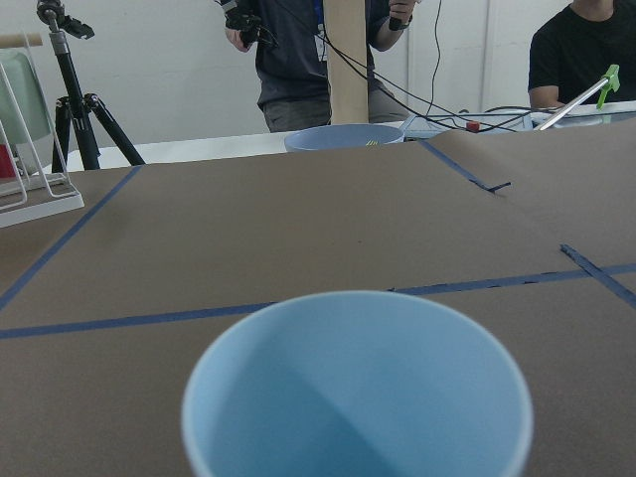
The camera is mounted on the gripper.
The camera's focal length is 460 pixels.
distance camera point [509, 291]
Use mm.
around 290mm
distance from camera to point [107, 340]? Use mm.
around 273mm
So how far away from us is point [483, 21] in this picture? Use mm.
around 2392mm
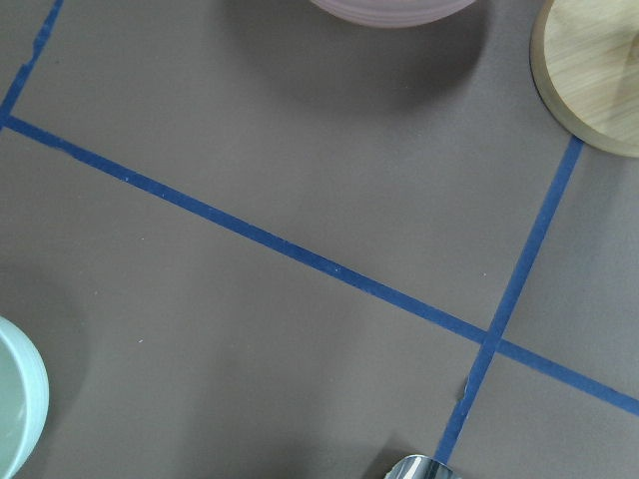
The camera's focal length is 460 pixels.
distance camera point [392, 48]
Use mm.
around 344mm
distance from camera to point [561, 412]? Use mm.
around 315mm
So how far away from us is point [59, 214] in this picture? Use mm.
around 344mm
